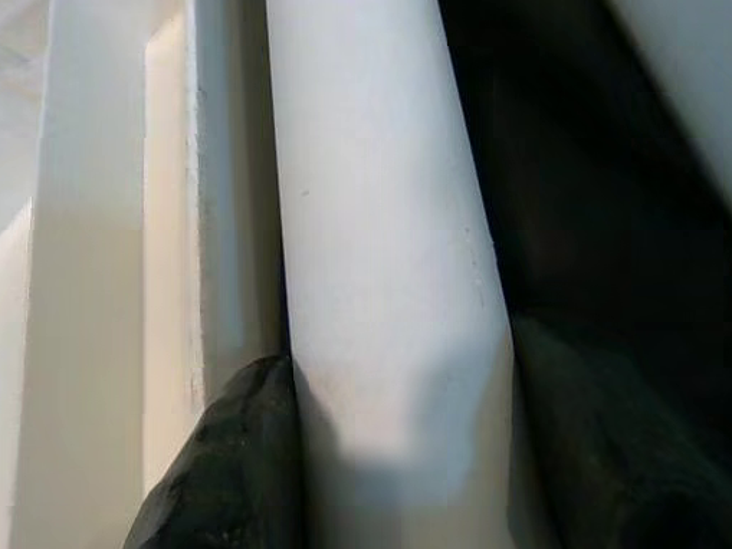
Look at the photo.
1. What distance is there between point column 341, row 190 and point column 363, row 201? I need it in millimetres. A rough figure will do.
5 millimetres
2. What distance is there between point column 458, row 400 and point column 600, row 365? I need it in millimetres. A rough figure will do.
20 millimetres
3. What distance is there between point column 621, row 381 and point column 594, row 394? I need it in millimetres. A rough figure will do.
4 millimetres
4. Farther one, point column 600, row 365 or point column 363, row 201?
point column 363, row 201
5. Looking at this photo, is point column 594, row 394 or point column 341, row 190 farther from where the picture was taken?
point column 341, row 190
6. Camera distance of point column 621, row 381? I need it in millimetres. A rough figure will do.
70 millimetres
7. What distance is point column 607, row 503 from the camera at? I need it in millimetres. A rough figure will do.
61 millimetres
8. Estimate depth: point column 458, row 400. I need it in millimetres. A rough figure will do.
84 millimetres
